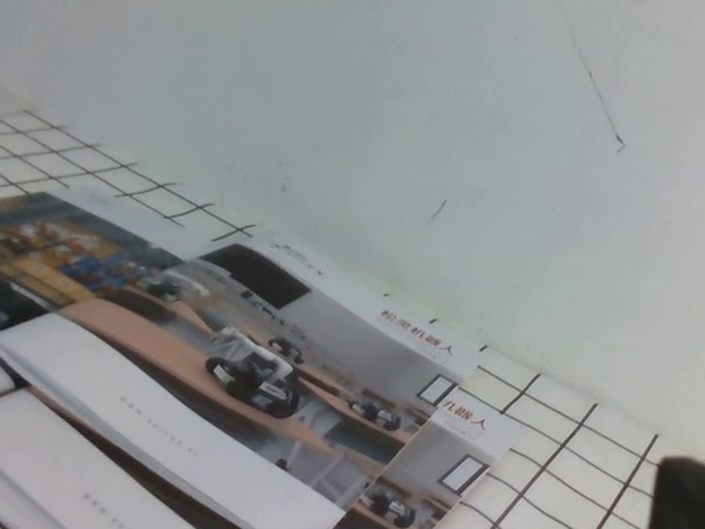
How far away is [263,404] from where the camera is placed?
50.1 centimetres

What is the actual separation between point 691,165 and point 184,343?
0.358m

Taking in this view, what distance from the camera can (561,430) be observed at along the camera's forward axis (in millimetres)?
596

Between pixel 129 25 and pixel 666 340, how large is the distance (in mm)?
551

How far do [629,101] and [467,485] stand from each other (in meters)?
0.287

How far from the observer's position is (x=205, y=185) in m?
0.799

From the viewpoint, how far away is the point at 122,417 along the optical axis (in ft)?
1.471

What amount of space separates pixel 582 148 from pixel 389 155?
160mm

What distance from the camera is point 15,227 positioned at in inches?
24.75

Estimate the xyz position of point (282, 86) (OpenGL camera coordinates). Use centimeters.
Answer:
(-6.0, 15.3, -72.8)

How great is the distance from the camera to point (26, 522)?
1.281 feet

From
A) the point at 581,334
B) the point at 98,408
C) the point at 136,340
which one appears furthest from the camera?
the point at 581,334

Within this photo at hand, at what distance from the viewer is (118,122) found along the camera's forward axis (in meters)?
0.837

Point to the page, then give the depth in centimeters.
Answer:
[219,361], 52.0 centimeters

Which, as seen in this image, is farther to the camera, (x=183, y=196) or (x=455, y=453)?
(x=183, y=196)

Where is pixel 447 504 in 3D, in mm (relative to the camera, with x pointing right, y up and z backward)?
(55, -139, -480)

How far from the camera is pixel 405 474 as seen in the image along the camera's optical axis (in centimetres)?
49.2

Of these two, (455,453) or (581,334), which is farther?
(581,334)
